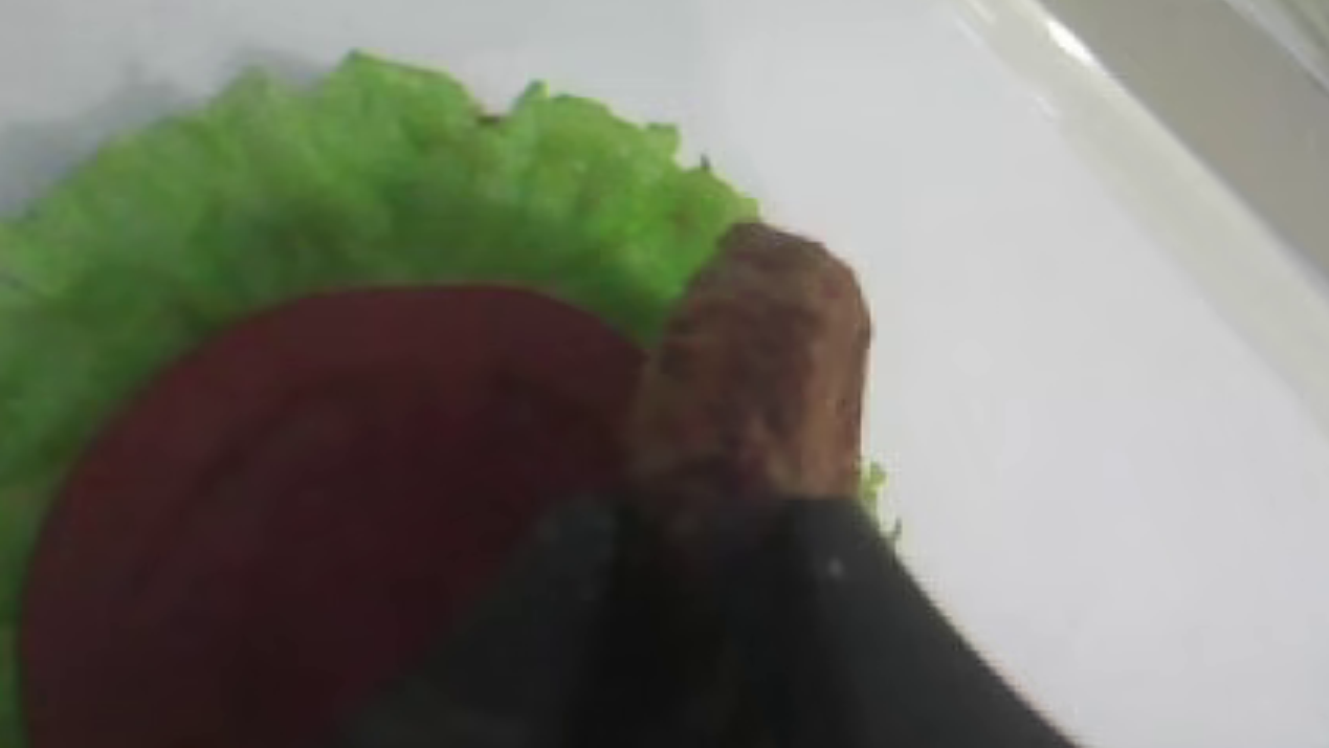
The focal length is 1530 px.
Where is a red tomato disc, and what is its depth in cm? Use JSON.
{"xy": [284, 520], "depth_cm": 17.1}
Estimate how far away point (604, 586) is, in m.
0.101
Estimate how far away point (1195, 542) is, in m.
0.262
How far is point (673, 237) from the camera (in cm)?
19.8
